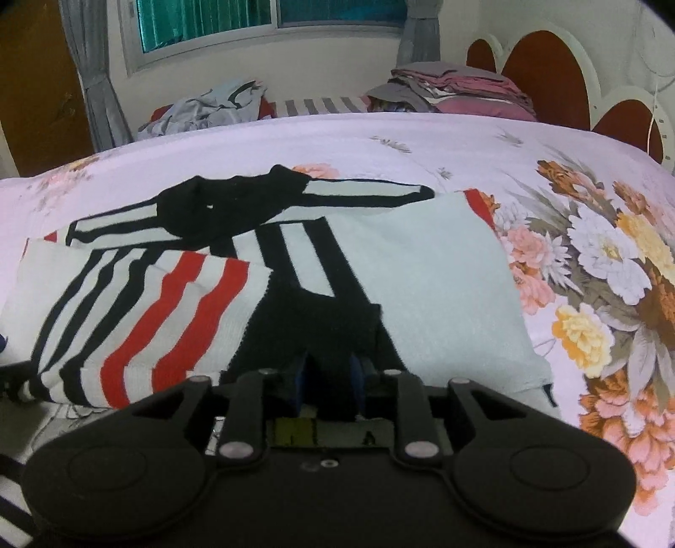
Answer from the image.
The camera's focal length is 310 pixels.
1. Depth comparison between the point at 115,384 and the point at 225,102: which is farther?
the point at 225,102
2. whether the point at 323,236 is farther from the viewer than the point at 157,87
(yes/no)
no
3. For this image, is the point at 344,339 less than 12 cm away from the camera? (yes/no)
no
4. delta depth the point at 527,392 vs the point at 375,380? I need it in cm.
about 4.6 cm
5. Roughly how far is the point at 344,339 from the point at 527,392 in the actual scene? I need it in cm.
about 10.9 cm
